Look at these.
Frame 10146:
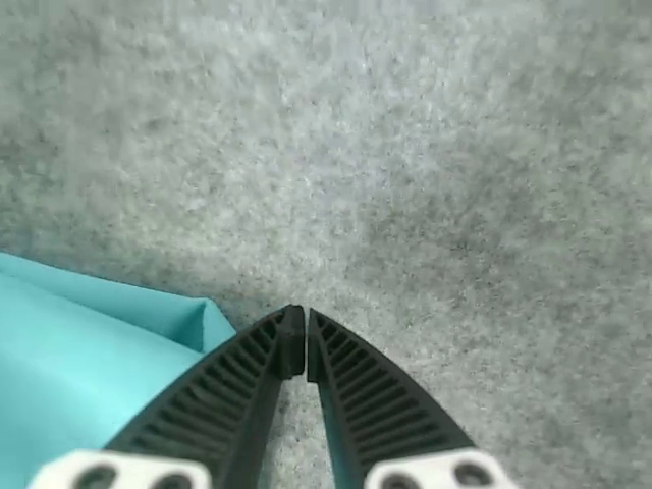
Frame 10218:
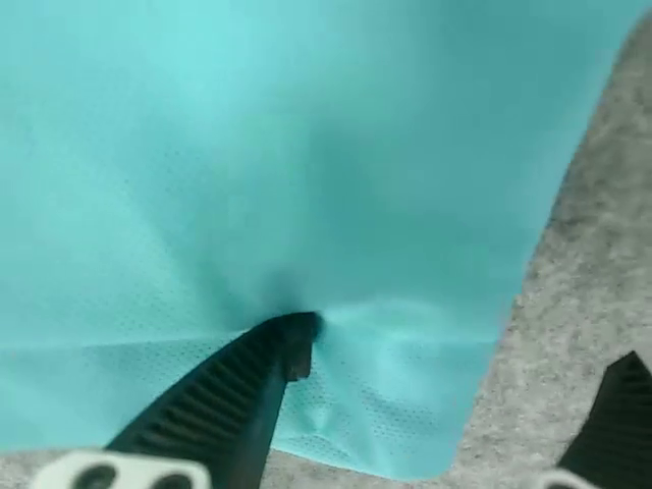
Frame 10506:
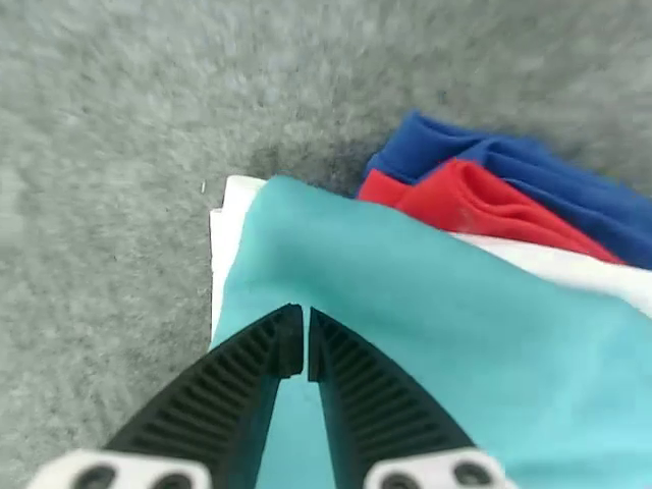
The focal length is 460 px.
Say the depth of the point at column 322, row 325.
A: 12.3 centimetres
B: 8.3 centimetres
A
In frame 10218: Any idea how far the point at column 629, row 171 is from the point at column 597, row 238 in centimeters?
1.8 centimetres
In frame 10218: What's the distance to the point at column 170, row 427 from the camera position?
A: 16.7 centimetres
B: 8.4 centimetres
B
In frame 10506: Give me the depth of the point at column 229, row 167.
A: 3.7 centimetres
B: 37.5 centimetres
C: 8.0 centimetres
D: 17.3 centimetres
D
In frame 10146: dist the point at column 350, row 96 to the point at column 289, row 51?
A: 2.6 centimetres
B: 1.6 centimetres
A
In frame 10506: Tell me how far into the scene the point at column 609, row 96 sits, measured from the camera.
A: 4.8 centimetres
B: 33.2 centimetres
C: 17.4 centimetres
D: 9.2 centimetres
C
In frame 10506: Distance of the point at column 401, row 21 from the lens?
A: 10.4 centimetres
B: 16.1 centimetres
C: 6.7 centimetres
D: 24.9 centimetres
B
